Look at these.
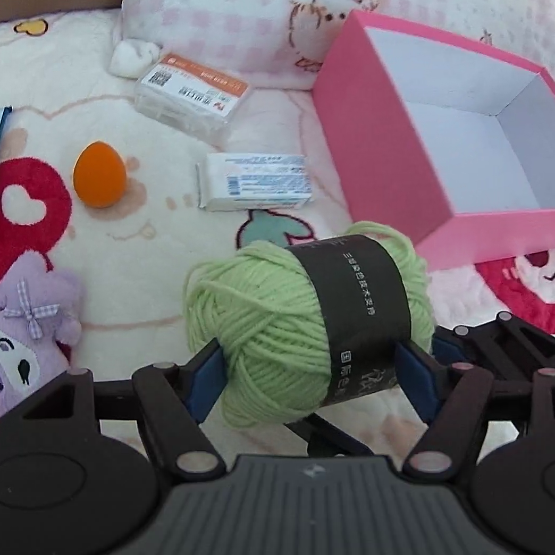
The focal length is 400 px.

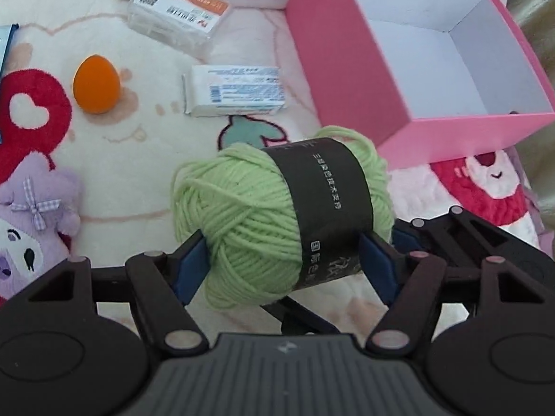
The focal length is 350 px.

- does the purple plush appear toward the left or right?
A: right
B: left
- B
